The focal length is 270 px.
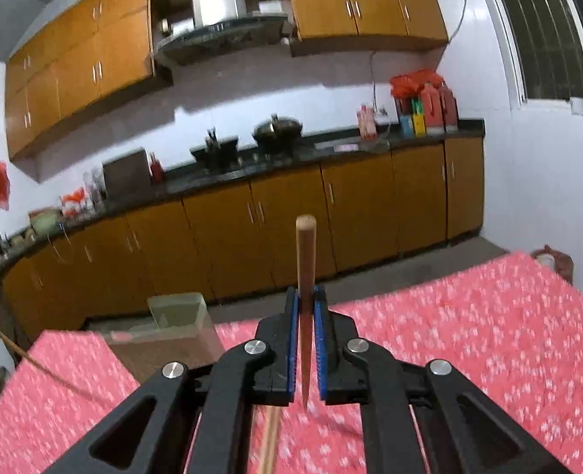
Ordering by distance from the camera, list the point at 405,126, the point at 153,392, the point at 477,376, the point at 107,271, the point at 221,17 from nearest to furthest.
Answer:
the point at 153,392 < the point at 477,376 < the point at 221,17 < the point at 107,271 < the point at 405,126

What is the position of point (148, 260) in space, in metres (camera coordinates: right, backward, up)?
(-0.849, -1.424, -0.145)

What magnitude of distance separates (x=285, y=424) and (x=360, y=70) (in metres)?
2.09

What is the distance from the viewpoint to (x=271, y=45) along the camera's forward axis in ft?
5.08

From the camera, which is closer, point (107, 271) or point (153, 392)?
point (153, 392)

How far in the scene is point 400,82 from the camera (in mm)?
1608

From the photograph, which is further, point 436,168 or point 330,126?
point 330,126

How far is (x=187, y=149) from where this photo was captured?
1.75m

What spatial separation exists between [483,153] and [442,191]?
45.1 centimetres

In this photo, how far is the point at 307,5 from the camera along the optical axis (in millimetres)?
1161

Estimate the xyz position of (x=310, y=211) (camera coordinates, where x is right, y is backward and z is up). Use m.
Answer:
(0.102, -1.427, 0.138)

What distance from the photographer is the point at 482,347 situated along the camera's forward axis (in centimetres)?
27.6

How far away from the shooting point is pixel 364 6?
1.18m

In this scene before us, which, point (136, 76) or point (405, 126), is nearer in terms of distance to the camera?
point (136, 76)

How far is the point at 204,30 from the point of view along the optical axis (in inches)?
43.49

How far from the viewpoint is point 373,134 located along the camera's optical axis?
1.74 m

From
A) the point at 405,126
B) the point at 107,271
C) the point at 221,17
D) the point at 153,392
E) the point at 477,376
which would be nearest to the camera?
the point at 153,392

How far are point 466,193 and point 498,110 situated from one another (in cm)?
61.8

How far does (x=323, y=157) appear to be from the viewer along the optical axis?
1329mm

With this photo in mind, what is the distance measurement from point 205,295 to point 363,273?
0.99 metres

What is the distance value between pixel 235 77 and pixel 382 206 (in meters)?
1.33

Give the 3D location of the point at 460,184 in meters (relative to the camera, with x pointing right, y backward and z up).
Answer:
(1.084, -1.452, 0.333)

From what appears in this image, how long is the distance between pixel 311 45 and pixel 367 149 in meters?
0.83
